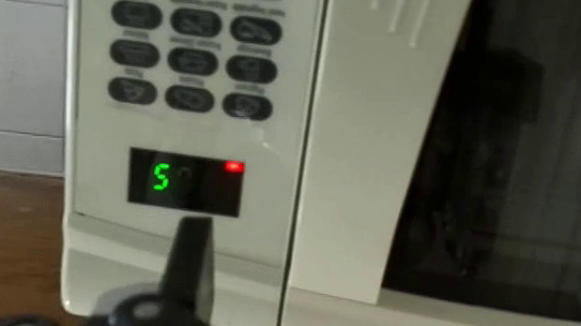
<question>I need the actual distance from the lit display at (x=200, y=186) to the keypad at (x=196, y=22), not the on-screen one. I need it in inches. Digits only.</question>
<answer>1.9</answer>
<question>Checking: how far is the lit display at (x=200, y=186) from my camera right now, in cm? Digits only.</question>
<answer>20.8</answer>
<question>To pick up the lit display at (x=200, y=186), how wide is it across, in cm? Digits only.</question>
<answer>1.7</answer>
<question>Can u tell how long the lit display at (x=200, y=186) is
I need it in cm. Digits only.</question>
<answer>3.4</answer>
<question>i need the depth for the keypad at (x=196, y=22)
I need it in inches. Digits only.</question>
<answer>7.7</answer>
